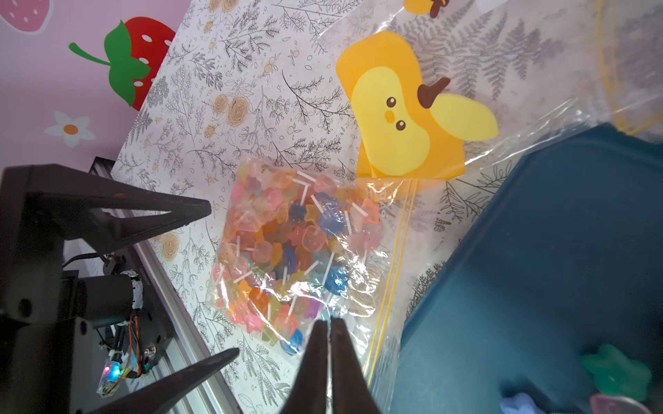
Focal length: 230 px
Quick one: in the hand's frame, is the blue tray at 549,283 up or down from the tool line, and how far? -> The up/down move of the end effector in its own frame that lines it up with the blue tray at 549,283 is 2.0 cm down.
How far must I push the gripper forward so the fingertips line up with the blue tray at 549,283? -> The fingertips would draw even with the blue tray at 549,283 after a forward move of 4.8 cm.
